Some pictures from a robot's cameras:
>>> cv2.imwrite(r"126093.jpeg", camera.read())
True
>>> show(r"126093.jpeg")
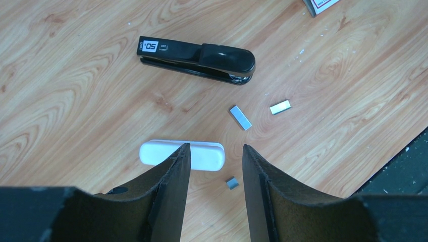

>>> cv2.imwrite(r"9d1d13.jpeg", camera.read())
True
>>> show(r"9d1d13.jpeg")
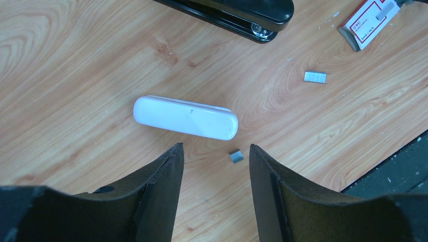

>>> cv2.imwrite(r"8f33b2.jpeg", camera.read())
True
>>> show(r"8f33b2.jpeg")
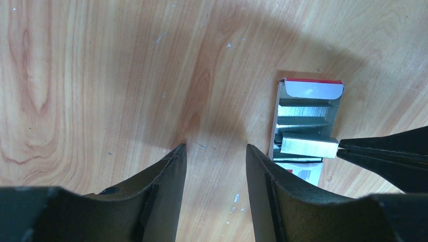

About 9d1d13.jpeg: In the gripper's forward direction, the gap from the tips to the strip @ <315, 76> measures 0.135 metres.
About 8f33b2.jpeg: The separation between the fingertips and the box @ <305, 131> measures 0.062 metres.
